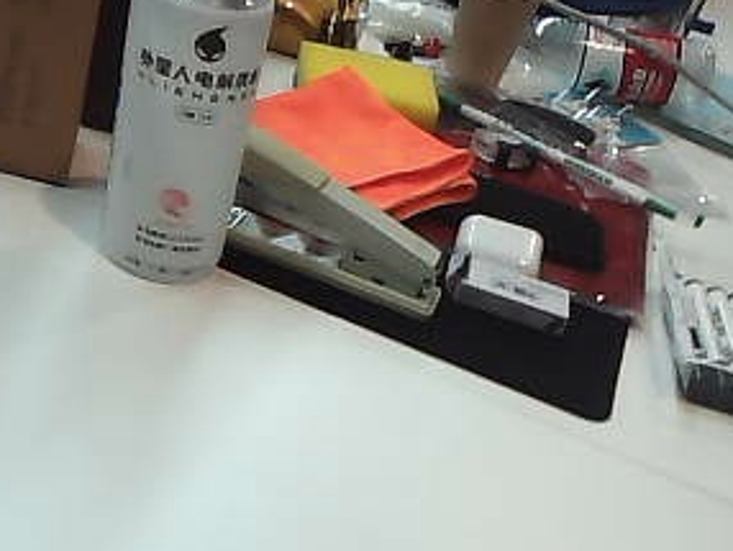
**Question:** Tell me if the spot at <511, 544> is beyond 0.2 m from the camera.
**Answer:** yes

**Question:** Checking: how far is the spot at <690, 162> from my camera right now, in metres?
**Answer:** about 1.075 m

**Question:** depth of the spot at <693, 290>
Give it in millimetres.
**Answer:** about 779 mm

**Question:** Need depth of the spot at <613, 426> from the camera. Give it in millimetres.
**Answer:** about 634 mm

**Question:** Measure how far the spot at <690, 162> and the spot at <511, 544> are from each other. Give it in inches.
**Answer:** about 25.4 in

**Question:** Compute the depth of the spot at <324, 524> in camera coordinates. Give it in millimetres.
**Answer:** about 493 mm

